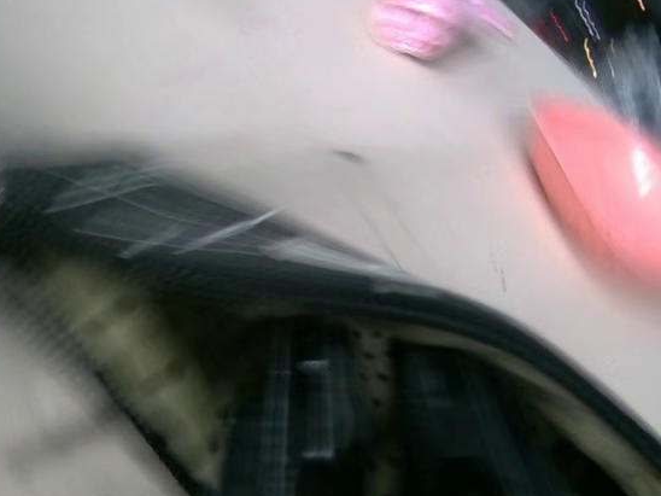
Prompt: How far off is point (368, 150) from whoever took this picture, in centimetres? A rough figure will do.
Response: 27 centimetres.

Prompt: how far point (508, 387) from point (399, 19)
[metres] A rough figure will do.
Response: 0.35 metres.

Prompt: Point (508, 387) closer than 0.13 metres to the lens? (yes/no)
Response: Yes.

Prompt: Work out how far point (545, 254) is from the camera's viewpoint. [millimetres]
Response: 304 millimetres.

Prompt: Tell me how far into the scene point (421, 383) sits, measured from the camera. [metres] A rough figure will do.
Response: 0.06 metres.

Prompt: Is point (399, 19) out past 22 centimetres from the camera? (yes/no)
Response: Yes.

